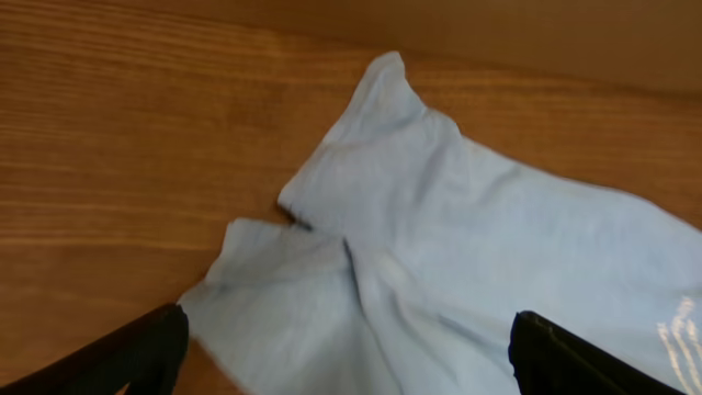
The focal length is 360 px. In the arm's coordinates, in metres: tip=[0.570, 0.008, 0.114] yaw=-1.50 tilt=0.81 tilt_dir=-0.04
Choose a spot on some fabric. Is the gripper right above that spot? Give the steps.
Fabric: at (357, 302)
Spot straight below the gripper: (326, 325)
Gap right in the picture ≈ 0.018 m
Gap up in the picture ≈ 0.014 m
Picture right, in the arm's axes = (cos(yaw), sin(yaw)) = (cos(-1.50), sin(-1.50)) = (0.071, -0.997)
Picture up, in the arm's axes = (-sin(yaw), cos(yaw)) = (0.997, 0.071)
Move = gap right × picture right + gap up × picture up = 0.018 × (0.071, -0.997) + 0.014 × (0.997, 0.071) = (0.015, -0.017) m
Target = tip + move = (0.570, 0.008) + (0.015, -0.017) = (0.585, -0.009) m
Length of the move = √(0.015² + (-0.017)²) = 0.023 m
Lined up (within 0.02 m)? 0.023 ≥ 0.02, so no
